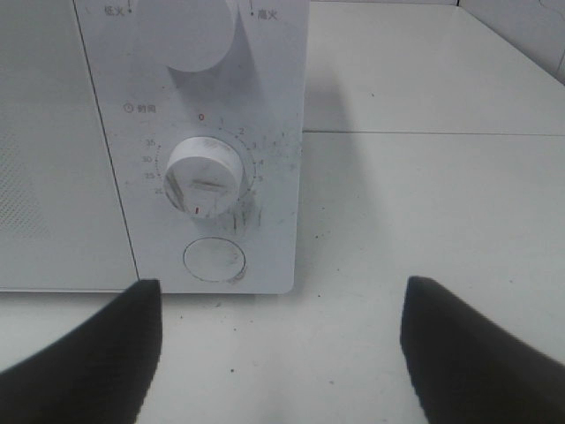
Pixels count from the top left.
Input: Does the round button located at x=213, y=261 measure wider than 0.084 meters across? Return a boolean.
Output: False
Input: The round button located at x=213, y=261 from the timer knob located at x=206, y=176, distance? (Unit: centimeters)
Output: Roughly 7.0 centimeters in a straight line.
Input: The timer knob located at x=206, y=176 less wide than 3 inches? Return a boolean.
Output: True
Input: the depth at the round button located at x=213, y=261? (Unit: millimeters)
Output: About 258 millimeters from the camera.
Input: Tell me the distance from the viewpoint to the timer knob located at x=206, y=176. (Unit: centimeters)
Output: The timer knob located at x=206, y=176 sits about 20.6 centimeters away.
